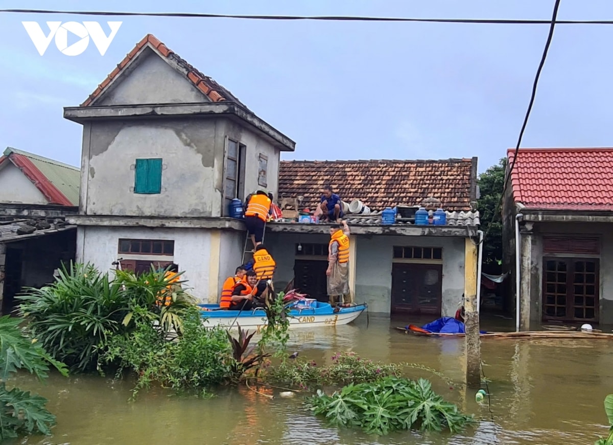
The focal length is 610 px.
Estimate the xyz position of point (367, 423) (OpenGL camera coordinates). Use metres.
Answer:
(0.73, -2.43, -7.43)

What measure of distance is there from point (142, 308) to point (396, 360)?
191 inches

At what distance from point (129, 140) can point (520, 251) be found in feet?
37.0

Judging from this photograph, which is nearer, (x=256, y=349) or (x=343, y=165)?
(x=256, y=349)

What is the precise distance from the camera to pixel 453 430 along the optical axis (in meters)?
7.26

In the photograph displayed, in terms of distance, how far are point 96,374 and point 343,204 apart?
396 inches

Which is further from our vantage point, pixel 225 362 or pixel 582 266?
pixel 582 266

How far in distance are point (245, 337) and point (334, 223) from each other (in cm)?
801

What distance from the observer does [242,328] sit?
44.0 feet

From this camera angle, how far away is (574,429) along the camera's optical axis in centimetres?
749

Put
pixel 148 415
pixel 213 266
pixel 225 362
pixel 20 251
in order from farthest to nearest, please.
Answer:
1. pixel 20 251
2. pixel 213 266
3. pixel 225 362
4. pixel 148 415

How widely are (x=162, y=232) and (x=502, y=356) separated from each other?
9238 mm

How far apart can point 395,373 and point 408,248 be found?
9421mm

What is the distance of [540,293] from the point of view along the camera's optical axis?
17.6 meters

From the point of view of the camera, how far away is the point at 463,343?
46.3ft

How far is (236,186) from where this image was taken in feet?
56.4

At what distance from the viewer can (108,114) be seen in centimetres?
1669

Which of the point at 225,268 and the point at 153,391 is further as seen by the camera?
the point at 225,268

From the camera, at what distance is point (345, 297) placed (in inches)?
678

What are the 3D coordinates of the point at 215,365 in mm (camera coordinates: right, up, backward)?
(-1312, -2063, -8875)

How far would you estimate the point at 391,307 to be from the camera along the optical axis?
61.3ft

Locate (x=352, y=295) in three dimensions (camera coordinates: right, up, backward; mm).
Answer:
(1293, -2029, -17156)

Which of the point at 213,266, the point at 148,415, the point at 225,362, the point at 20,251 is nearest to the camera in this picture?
the point at 148,415
